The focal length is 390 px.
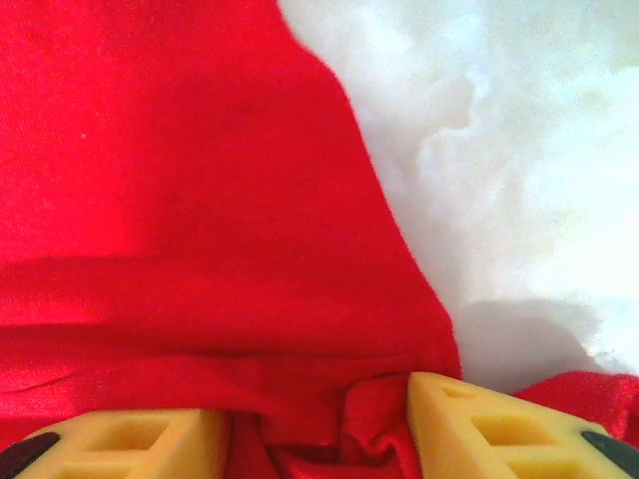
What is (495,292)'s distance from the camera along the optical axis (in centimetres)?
9.2

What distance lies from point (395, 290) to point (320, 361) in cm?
2.3

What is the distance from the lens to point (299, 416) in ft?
0.273

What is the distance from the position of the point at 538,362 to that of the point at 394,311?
0.041 meters

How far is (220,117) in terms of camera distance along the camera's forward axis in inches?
3.23

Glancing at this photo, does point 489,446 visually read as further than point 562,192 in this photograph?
No

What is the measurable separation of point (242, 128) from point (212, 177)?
1.2cm

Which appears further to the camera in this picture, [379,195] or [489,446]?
[379,195]

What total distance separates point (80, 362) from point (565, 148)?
0.365 feet

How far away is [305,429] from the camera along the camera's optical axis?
83 mm

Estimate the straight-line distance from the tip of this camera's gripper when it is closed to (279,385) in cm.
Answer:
1.4

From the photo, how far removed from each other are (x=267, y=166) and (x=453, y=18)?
4.9 cm

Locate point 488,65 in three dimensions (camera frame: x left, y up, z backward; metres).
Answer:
(-0.036, 0.038, -0.082)

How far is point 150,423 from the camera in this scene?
0.071 m

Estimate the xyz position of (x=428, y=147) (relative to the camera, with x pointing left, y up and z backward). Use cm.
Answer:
(-2.4, 2.1, -8.6)

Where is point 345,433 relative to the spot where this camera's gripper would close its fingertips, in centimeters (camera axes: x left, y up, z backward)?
(-0.5, -0.6, 0.9)

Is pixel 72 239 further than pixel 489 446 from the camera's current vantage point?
Yes

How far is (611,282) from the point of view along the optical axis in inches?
3.62

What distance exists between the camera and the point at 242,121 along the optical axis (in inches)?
3.24

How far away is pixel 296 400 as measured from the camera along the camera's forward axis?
8.4cm

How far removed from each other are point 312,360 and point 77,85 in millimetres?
76

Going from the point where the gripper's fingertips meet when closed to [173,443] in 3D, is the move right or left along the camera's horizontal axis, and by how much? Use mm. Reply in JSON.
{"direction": "left", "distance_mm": 24}

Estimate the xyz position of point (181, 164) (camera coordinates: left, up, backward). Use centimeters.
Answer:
(2.9, 1.7, -8.2)

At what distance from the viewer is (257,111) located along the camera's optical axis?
0.082 meters
